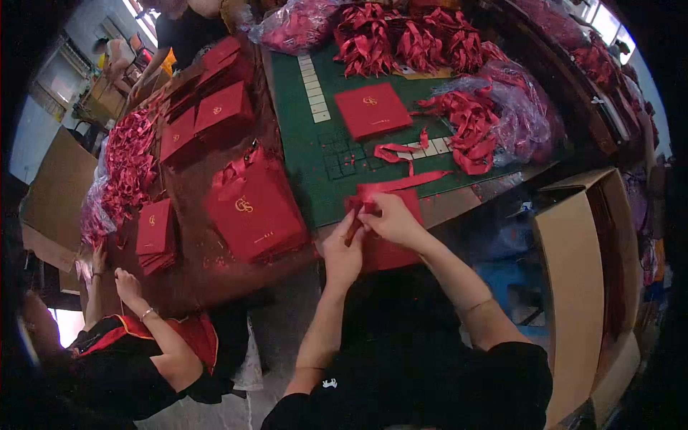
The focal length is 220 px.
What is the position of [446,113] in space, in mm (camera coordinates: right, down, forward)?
(249, -248, 449)

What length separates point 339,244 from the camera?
0.341 m

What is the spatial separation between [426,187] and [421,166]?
46 millimetres

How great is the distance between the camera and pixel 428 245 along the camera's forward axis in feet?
1.041

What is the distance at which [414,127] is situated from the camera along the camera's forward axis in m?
0.445

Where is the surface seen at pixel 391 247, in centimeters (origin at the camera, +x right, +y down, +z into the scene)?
(8.1, 5.4, 36.6)

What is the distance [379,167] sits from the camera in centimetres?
43.5

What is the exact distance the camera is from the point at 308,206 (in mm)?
431

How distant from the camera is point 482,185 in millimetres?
406

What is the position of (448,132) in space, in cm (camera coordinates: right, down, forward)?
(24.1, -19.2, 44.1)

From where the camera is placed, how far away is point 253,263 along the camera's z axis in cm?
42.7

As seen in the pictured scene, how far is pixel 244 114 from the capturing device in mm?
496

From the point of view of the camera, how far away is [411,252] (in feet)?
1.196

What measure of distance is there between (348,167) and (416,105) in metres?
0.234

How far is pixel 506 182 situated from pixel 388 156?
29.0cm

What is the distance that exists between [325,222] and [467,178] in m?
0.312
